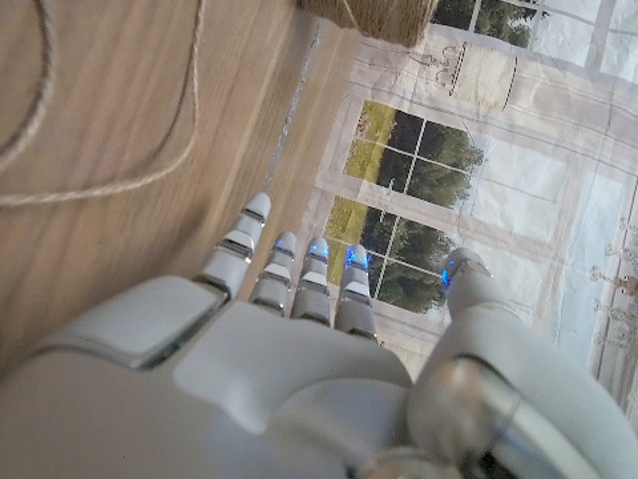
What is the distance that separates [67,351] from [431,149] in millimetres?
604

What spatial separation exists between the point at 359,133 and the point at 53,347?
22.93 inches

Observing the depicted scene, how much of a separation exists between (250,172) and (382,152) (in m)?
0.38

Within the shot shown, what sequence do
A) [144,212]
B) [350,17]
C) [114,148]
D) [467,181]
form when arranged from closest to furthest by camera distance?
[114,148] < [144,212] < [350,17] < [467,181]

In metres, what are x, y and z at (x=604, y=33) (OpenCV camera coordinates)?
(0.579, -0.384, 0.566)

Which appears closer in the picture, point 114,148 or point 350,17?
point 114,148

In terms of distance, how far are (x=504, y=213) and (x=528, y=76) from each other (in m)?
0.26

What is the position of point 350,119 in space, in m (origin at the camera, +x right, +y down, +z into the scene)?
(0.065, -0.220, 0.590)

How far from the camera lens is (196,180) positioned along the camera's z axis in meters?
0.18

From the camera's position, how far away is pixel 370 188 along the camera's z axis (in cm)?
56.8

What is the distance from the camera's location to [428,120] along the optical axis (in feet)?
1.89

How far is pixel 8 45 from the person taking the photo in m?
0.08

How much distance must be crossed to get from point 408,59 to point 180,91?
58.1cm

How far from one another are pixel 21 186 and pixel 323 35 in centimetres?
33.3

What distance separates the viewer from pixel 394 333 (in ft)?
1.74

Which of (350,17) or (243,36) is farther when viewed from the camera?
(350,17)

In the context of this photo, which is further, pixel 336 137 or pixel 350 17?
pixel 336 137

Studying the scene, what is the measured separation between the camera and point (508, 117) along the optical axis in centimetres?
56.1

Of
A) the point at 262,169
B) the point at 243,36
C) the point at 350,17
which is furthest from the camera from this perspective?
the point at 262,169

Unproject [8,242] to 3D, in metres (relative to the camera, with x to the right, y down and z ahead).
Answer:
(-0.093, 0.001, 0.097)

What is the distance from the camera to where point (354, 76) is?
602 millimetres

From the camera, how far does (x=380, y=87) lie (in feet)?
1.95

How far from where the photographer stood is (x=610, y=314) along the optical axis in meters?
0.51
